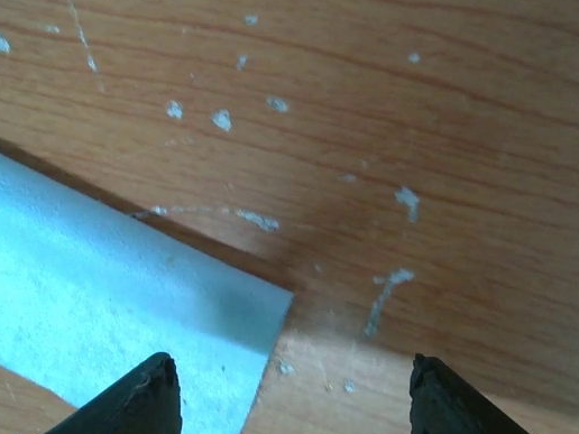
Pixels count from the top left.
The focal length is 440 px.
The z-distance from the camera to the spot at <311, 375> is 11.1 centimeters.
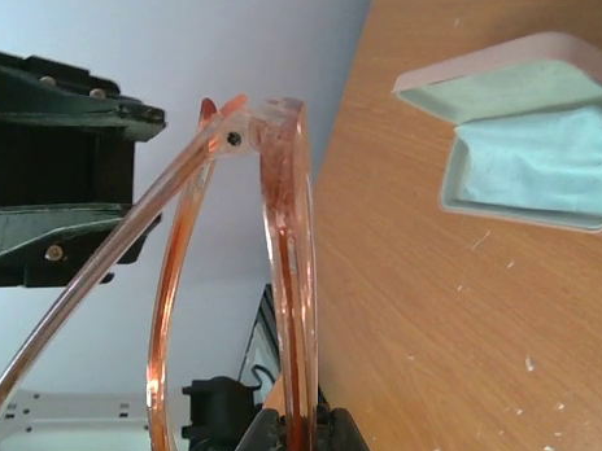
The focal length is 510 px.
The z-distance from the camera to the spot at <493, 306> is 35.8 centimeters.
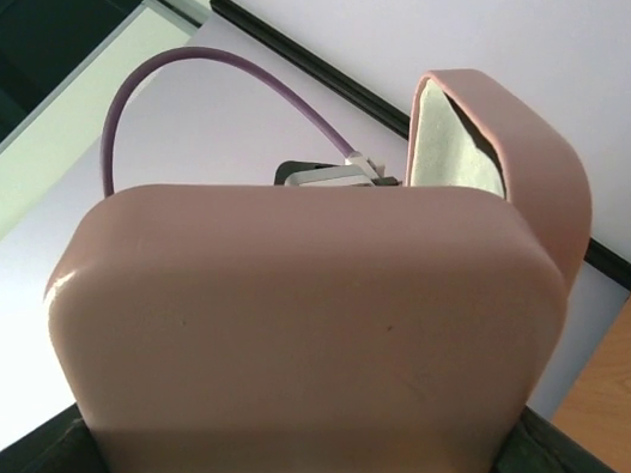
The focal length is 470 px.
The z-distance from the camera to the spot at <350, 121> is 90.0 centimeters.
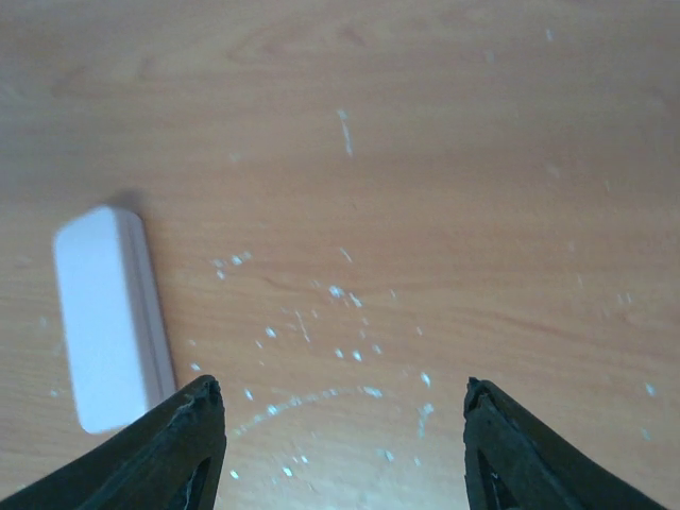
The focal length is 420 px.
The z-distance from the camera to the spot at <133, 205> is 34.8 centimeters.
